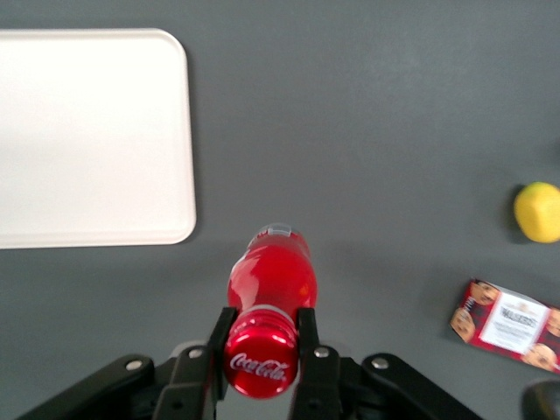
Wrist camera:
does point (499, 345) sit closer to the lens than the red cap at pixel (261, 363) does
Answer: Nope.
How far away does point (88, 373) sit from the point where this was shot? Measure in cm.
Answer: About 45 centimetres.
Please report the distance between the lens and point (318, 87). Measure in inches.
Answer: About 16 inches.
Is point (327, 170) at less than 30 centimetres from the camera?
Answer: Nope.
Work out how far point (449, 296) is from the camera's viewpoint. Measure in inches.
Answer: About 18 inches.
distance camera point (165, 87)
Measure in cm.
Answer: About 40 centimetres.
